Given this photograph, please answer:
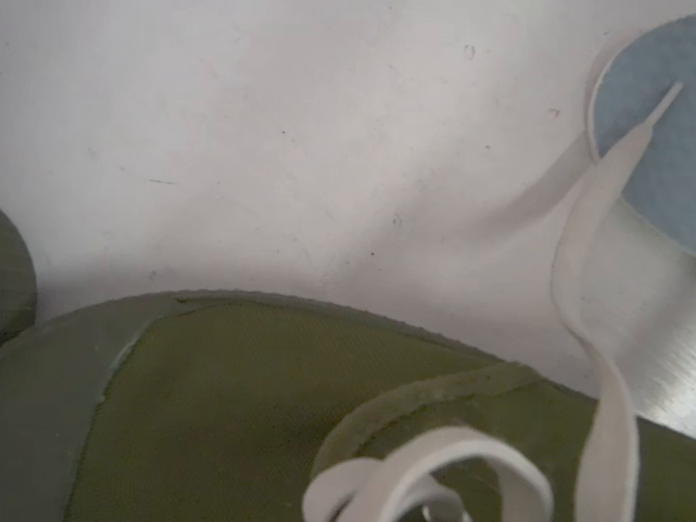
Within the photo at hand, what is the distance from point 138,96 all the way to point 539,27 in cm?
12.5

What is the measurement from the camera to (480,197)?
6.64 inches

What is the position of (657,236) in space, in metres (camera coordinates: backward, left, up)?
(-0.166, -0.092, 0.006)

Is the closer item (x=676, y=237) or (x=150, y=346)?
(x=150, y=346)

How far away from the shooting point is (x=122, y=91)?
0.532ft

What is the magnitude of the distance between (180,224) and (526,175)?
0.107m

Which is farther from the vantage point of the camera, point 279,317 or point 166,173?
point 166,173

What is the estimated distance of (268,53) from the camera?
0.546ft

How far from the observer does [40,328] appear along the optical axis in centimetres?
13.2

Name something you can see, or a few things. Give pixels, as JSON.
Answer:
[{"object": "olive shoe", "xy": [226, 456]}]

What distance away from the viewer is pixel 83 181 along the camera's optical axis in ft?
0.524

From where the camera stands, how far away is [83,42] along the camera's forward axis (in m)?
0.162

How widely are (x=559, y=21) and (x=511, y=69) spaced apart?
2.0cm

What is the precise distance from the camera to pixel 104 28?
0.163m

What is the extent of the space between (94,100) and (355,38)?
82 millimetres

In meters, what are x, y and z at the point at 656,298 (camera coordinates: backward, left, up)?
(-0.166, -0.092, -0.011)

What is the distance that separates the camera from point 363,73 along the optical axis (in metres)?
0.168
